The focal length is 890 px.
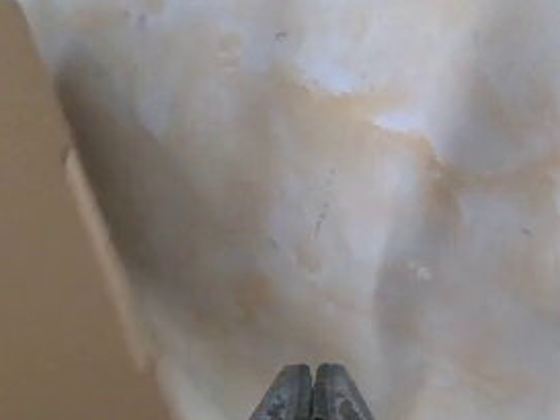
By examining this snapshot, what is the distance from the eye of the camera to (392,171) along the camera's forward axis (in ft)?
0.591

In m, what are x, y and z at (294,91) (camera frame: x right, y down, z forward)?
(0.004, -0.026, 0.196)

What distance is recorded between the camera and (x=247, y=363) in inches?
8.54

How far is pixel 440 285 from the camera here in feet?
0.575

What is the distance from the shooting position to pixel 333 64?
18.7 centimetres

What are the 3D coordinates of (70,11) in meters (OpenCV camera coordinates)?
(-0.056, -0.053, 0.245)

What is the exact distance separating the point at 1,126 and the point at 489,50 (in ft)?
0.333

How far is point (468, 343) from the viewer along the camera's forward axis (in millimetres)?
172

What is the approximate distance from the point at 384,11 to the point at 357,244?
0.159ft

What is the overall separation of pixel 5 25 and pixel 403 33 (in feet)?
0.322

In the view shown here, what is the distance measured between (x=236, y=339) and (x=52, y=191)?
0.059 meters

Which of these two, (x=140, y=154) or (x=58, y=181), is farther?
(x=140, y=154)

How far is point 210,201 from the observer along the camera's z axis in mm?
218

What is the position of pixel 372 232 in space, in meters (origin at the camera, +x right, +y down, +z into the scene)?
(0.020, 0.005, 0.186)

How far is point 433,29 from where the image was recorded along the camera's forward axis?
17.0cm

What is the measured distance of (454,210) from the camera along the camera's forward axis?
17.1cm

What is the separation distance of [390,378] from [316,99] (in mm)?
62

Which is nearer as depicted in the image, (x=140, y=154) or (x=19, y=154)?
(x=19, y=154)

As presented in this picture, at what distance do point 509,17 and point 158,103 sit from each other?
3.88 inches

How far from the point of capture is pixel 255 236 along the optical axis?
0.686ft
